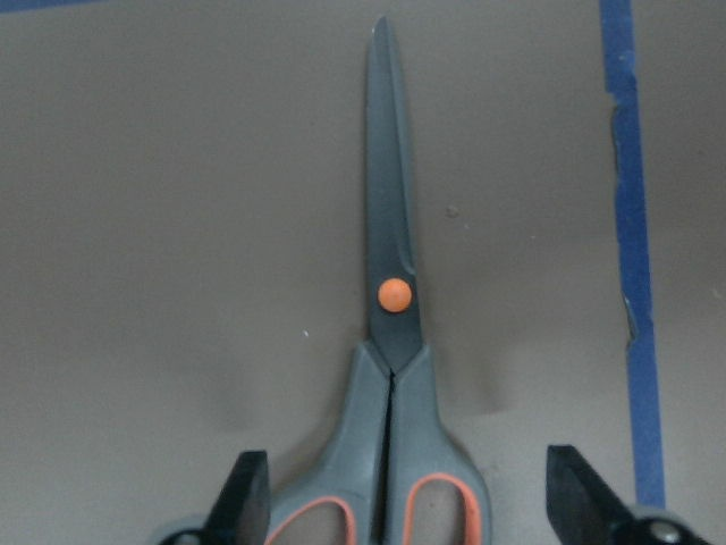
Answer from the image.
Q1. How far sideways must you move the gripper to be aligned with the blade at x=394, y=332?
A1. 0.003 meters to the left

Q2. In the wrist camera's image, what's the vertical gap between the blade at x=394, y=332 and the gripper's pointing direction?
A2. 0.040 meters up

Q3. Quick check: fingertips to the blade at x=394, y=332, along the approach axis, how far?
A3. 0.006 meters

